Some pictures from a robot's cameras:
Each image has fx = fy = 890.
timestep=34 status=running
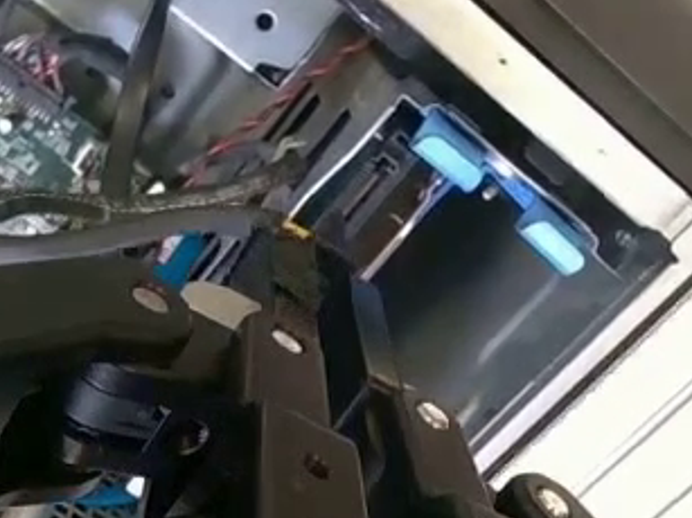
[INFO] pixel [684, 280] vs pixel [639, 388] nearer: pixel [684, 280]
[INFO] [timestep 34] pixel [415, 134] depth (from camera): 201 millimeters
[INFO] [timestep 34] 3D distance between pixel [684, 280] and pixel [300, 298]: 102 millimeters
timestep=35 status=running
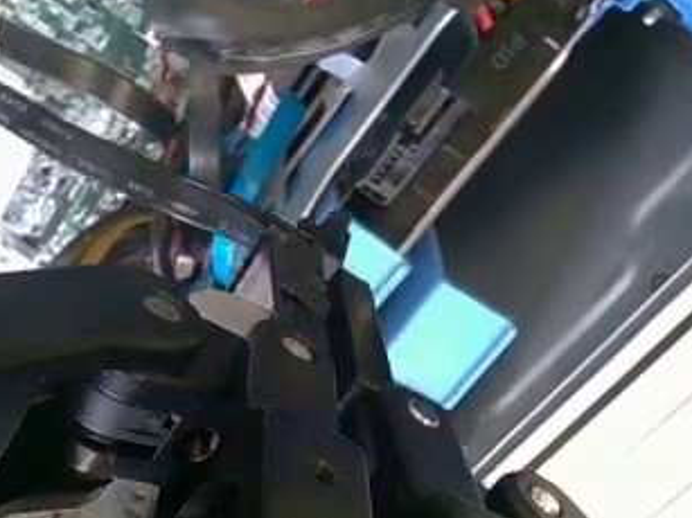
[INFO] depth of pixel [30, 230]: 326 millimeters
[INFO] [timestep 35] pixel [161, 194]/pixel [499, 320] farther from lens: pixel [499, 320]
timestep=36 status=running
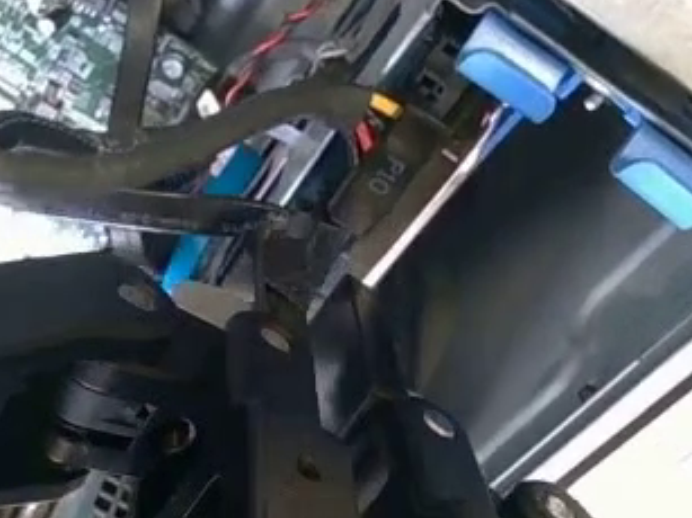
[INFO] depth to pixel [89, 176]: 124 millimeters
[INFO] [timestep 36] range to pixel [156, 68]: 288 millimeters
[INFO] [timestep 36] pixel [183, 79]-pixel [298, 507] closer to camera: pixel [298, 507]
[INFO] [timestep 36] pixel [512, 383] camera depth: 204 millimeters
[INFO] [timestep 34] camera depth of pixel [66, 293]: 99 millimeters
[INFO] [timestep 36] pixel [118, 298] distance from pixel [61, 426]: 17 millimeters
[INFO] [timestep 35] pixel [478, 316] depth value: 194 millimeters
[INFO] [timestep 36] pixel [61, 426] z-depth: 104 millimeters
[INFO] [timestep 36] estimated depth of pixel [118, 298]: 107 millimeters
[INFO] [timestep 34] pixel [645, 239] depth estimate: 203 millimeters
